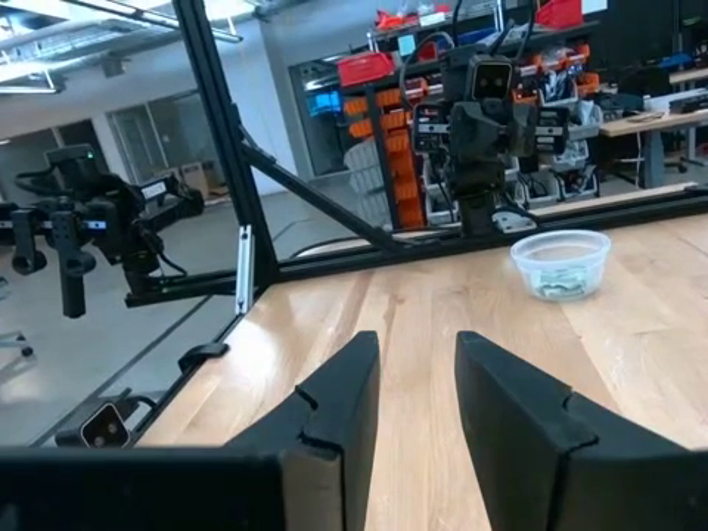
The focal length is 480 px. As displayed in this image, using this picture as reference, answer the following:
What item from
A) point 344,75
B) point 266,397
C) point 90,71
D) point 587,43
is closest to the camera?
point 266,397

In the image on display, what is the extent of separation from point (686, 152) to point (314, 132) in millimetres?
3316

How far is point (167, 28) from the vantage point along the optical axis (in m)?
4.692

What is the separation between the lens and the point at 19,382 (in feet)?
8.973

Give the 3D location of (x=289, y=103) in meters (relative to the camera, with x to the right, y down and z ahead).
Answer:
(-0.662, -1.677, 4.982)

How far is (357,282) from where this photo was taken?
2.383 ft

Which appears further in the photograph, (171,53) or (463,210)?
(171,53)

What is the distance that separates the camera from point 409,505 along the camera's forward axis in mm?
303

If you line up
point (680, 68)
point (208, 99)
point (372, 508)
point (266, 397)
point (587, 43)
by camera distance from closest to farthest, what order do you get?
1. point (372, 508)
2. point (266, 397)
3. point (208, 99)
4. point (587, 43)
5. point (680, 68)

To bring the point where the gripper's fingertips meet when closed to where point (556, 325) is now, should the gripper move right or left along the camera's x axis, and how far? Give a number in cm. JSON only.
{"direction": "right", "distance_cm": 19.1}

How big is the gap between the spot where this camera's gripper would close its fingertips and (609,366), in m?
0.351

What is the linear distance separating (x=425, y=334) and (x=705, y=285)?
0.293 metres

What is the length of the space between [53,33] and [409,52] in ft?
11.675

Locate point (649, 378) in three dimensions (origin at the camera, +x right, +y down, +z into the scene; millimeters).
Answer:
(232, 89, 365)

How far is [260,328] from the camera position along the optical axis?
2.120 feet

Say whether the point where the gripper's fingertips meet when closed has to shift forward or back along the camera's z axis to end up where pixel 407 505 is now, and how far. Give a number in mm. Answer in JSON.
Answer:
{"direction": "forward", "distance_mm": 195}

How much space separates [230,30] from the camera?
15.912ft

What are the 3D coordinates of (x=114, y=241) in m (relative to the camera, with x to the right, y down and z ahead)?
(-0.404, -0.041, 0.815)

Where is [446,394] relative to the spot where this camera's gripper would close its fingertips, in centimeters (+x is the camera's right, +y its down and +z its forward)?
(6.6, 9.2, 30.0)

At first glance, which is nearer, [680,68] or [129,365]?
[129,365]

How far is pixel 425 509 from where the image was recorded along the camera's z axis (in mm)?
298

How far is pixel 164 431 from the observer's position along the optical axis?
1.493 feet

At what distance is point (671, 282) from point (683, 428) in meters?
0.243

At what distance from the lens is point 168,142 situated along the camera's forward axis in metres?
4.962

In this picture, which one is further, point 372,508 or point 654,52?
point 654,52

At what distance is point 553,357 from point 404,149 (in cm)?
206.4

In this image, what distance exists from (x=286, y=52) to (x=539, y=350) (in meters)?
5.042
